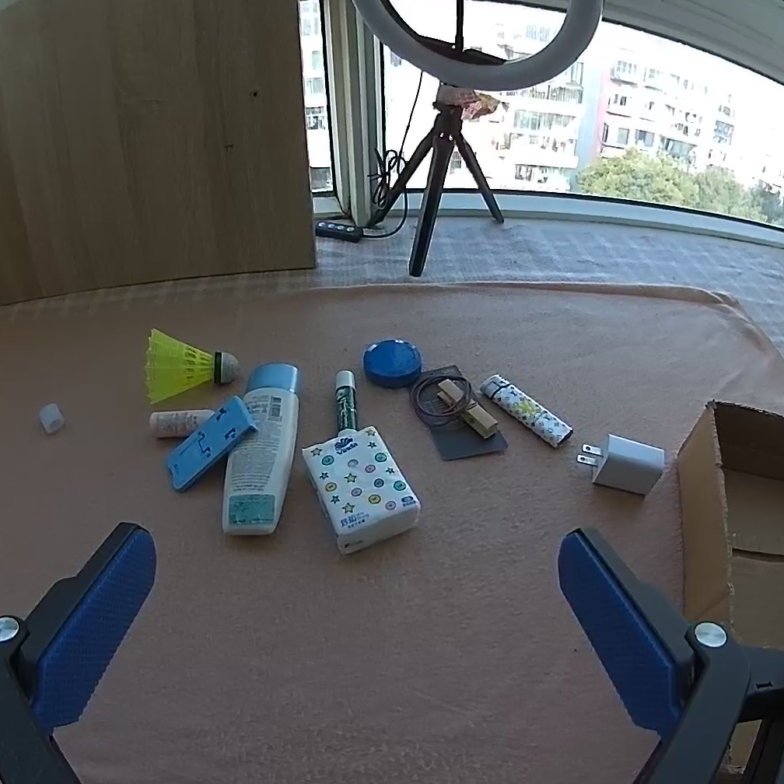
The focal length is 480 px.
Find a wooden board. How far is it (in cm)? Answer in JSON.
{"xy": [120, 123], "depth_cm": 43.3}
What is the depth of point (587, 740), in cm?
19.5
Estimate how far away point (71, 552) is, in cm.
29.6
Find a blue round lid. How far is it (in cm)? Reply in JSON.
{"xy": [392, 364], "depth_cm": 40.0}
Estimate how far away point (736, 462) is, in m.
0.298
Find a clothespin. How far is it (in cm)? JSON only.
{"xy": [470, 413], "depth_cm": 35.7}
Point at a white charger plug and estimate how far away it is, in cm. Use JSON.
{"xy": [627, 463], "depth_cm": 29.3}
